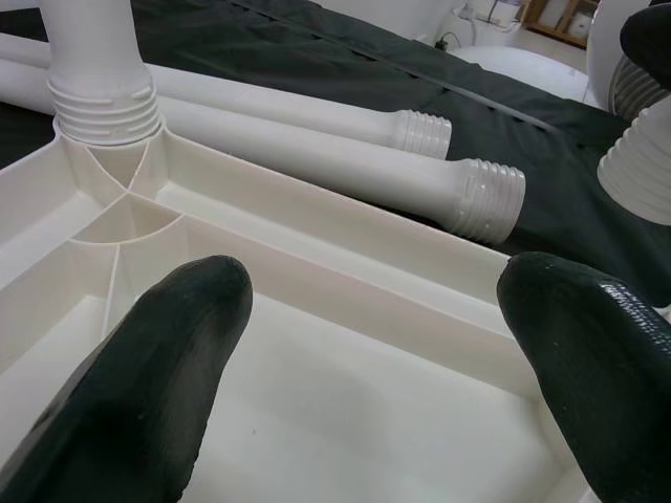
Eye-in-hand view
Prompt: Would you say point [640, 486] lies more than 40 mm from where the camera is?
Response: yes

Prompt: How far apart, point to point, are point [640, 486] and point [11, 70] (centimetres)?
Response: 37.2 cm

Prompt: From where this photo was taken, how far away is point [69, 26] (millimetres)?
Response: 192 mm

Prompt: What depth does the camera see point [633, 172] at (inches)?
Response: 8.3 in

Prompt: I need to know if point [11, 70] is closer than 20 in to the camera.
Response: yes

